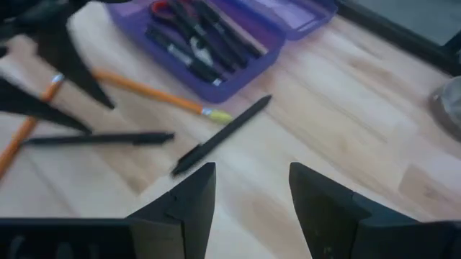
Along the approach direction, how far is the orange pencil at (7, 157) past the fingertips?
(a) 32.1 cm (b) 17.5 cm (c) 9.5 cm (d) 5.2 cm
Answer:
c
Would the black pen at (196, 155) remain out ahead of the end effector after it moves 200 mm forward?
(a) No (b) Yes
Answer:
a
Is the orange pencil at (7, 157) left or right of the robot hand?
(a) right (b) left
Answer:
b
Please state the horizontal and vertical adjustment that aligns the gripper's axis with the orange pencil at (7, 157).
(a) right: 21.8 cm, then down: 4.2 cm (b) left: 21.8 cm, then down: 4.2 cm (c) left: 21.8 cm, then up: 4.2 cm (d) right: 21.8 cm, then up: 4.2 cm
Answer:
b
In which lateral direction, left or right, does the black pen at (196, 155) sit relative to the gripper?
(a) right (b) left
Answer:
b
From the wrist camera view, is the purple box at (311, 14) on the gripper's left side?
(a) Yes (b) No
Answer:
b
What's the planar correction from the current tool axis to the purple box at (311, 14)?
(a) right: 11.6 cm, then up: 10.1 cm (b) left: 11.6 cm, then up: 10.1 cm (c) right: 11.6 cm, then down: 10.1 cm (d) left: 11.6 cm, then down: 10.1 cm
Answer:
a
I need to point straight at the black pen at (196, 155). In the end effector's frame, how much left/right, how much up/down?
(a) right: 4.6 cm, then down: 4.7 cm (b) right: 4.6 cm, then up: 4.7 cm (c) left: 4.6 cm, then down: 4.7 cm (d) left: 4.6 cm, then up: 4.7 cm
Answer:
c
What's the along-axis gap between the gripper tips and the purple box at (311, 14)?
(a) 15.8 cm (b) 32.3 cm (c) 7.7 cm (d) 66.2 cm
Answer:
b
